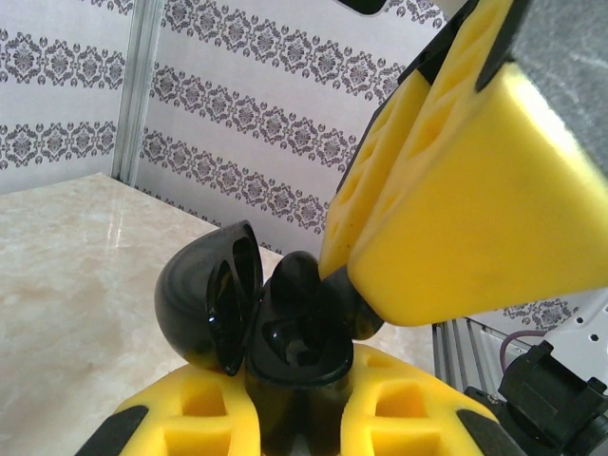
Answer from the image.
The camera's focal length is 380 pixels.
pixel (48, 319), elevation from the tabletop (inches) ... 0.0
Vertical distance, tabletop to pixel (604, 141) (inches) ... 12.6
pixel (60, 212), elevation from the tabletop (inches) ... 0.0
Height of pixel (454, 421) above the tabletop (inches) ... 10.8
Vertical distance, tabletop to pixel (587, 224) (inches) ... 12.2
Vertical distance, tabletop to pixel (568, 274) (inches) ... 12.0
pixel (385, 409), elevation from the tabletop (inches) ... 10.5
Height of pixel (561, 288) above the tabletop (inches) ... 11.9
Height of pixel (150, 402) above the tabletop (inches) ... 10.2
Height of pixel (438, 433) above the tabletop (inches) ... 10.8
